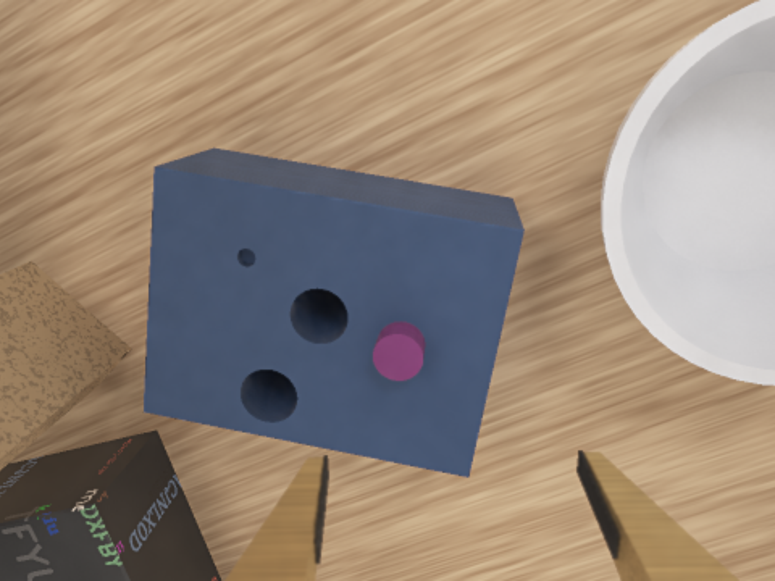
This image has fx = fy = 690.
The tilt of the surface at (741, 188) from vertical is 90 deg.
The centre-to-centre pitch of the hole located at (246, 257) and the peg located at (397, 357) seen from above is 4.7 cm.
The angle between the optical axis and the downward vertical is 19 deg.
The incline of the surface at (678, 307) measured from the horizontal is 71 deg.
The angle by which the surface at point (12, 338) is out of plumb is 0 deg.
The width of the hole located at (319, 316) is 1.6 cm.
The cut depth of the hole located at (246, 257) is 0.4 cm.
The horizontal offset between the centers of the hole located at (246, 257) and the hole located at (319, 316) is 2.5 cm.
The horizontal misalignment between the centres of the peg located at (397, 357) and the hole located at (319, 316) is 2.3 cm.
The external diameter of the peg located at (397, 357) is 1.3 cm.
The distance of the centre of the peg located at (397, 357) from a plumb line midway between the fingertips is 1.7 cm.
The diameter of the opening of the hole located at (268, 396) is 1.7 cm.
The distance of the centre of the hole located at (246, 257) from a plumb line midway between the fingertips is 5.8 cm.
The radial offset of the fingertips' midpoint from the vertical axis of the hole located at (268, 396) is 5.8 cm.
